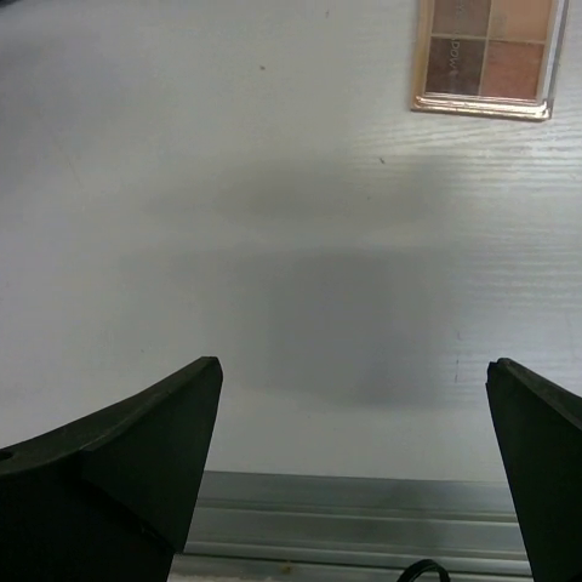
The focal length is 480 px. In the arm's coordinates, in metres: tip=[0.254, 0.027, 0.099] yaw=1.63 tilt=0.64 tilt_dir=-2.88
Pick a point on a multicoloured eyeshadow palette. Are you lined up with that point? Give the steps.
Multicoloured eyeshadow palette: at (486, 57)
Spot straight below the gripper: (387, 286)
Error right in the picture ≈ 0.048 m
Error up in the picture ≈ 0.113 m
Picture right, in the arm's axes = (cos(yaw), sin(yaw)) = (cos(1.63), sin(1.63)) = (-0.059, 0.998)
Picture up, in the arm's axes = (-sin(yaw), cos(yaw)) = (-0.998, -0.059)
Move = error right * picture right + error up * picture up = 0.048 * (-0.059, 0.998) + 0.113 * (-0.998, -0.059) = (-0.116, 0.041) m
Goal = tip + move = (0.254, 0.027) + (-0.116, 0.041) = (0.138, 0.068) m
Distance to move = sqrt((-0.116)^2 + 0.041^2) = 0.123 m
Lined up (within 0.02 m)? 0.123 >= 0.02, so no
